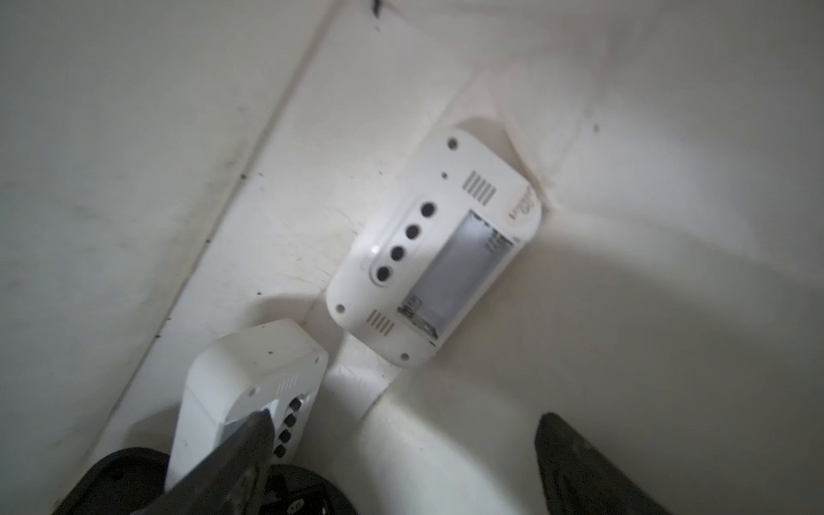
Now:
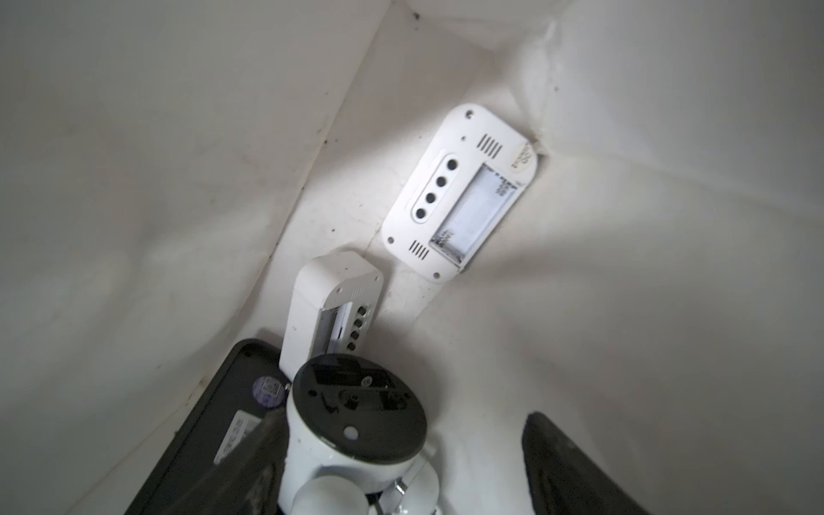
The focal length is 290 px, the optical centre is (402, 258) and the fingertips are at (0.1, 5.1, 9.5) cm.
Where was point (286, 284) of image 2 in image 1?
[178, 370]
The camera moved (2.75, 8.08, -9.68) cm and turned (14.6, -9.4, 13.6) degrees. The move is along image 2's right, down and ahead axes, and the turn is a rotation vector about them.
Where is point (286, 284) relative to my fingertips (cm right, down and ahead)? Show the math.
In image 1: (178, 370)
Lens distortion: small
With the camera's turn undone = (178, 370) rotated by (-14.6, 9.4, -13.6) degrees = (259, 498)
Shift in y = 498 − 284 = 214 px
Pixels from centre = 498 − 258 = 240 px
Depth = (focal length × move down − pixels from centre × move ahead) / shift = (290 × 8.08 − 240 × (-9.68)) / 214 = (2343.2 − (-2323.2)) / 214 = 4666.4 / 214 = 21.8 cm
Right of the camera ≈ -8.7 cm
Down from the camera ≈ 1.8 cm
Offset = (right, down, depth) − fingertips = (-8.7, 1.8, 21.8) − (0.1, 5.1, 9.5) = (-8.8, -3.3, 12.3) cm
Would closing now pinch that exact spot? no
